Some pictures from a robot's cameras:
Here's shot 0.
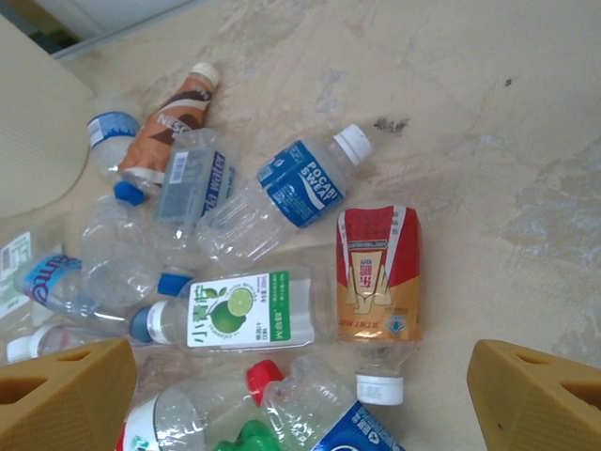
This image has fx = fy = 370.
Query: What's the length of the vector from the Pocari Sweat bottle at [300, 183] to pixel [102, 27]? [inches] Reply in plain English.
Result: Straight-line distance, the Pocari Sweat bottle at [300, 183] to pixel [102, 27]: 25.9 inches.
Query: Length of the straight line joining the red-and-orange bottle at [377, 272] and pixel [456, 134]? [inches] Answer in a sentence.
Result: As the crow flies, the red-and-orange bottle at [377, 272] to pixel [456, 134] is 6.0 inches.
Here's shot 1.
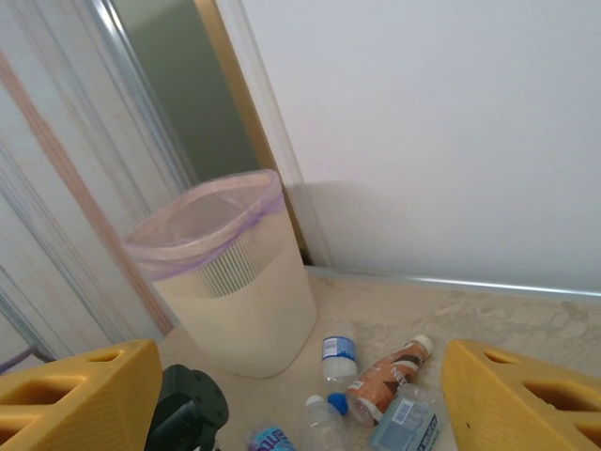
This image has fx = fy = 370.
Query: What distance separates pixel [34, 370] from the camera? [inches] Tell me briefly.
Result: Pixel [34, 370] has a depth from the camera of 2.9 inches.
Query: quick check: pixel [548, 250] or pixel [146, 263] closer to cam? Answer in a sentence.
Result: Out of pixel [548, 250] and pixel [146, 263], closest to the camera is pixel [146, 263].
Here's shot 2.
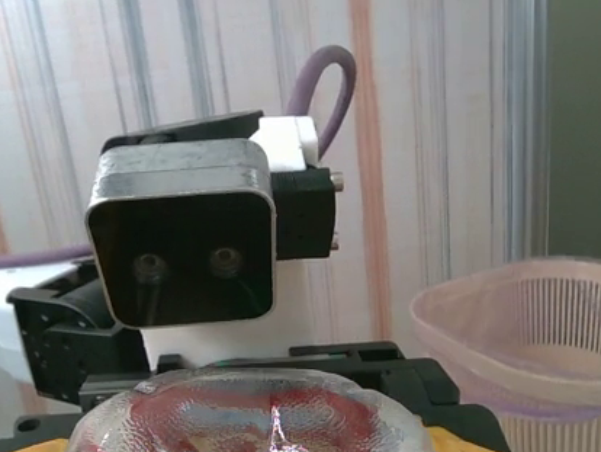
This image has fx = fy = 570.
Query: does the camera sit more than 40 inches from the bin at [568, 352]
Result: nope
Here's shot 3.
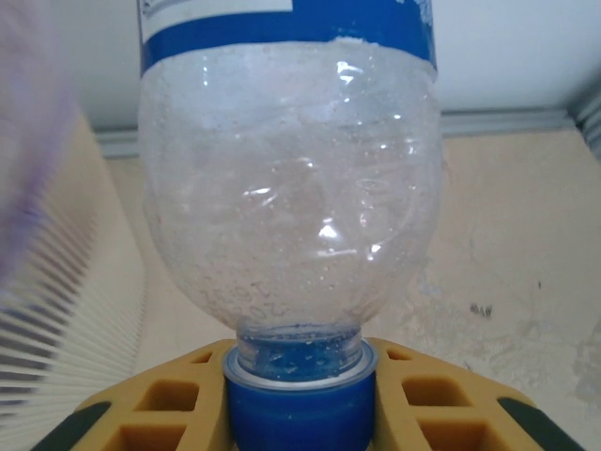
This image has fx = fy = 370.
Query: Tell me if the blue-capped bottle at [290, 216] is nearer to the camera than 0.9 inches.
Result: nope
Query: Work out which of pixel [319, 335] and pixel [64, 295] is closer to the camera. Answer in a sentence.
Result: The nearer to the camera, of pixel [319, 335] and pixel [64, 295], is pixel [319, 335].
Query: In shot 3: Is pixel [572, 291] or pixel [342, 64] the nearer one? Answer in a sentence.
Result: In the depth comparison of pixel [572, 291] and pixel [342, 64], the closer one is pixel [342, 64].
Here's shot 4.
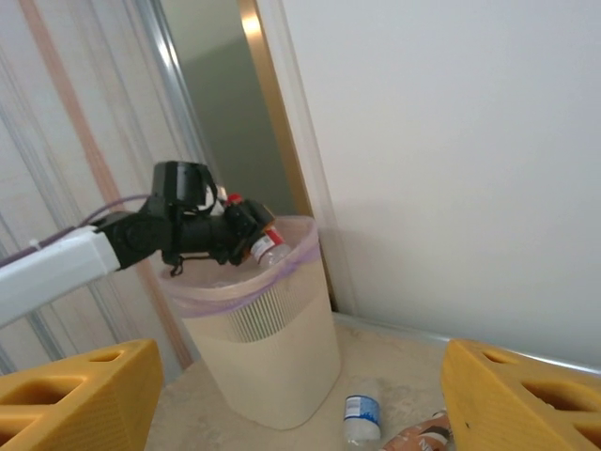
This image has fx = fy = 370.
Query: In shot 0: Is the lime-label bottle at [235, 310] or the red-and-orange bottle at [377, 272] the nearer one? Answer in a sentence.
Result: Comparing how far the lime-label bottle at [235, 310] and the red-and-orange bottle at [377, 272] are from the camera, the nearer is the red-and-orange bottle.
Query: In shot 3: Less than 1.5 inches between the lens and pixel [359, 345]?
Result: nope
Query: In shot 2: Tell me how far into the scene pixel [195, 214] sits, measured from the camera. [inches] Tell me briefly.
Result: Looking through the camera, pixel [195, 214] is about 4.8 inches away.
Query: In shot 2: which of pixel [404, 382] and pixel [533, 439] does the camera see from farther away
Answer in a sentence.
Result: Looking at pixel [404, 382] and pixel [533, 439], the one further back is pixel [533, 439].
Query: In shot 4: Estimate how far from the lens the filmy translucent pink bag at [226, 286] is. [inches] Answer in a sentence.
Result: Along the camera's viewing axis, the filmy translucent pink bag at [226, 286] is 20.2 inches out.
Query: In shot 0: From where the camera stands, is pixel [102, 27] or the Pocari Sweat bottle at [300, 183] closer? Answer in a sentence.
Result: Of the Pocari Sweat bottle at [300, 183] and pixel [102, 27], the one nearer the lens is the Pocari Sweat bottle at [300, 183].
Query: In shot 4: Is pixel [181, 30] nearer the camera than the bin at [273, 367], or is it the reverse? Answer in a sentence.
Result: Of the bin at [273, 367] and pixel [181, 30], the one nearer the lens is the bin at [273, 367].
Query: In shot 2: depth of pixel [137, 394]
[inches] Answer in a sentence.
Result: Relative to the camera, pixel [137, 394] sits at a depth of 3.4 inches.
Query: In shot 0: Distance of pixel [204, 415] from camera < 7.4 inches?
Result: nope
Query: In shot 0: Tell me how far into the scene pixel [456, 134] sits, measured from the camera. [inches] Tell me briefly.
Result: The distance between the lens and pixel [456, 134] is 12.2 inches.
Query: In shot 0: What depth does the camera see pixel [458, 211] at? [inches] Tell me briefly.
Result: The distance between the lens and pixel [458, 211] is 11.3 inches.
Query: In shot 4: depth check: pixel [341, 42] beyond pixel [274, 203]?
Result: nope
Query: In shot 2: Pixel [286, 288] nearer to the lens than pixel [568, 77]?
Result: yep
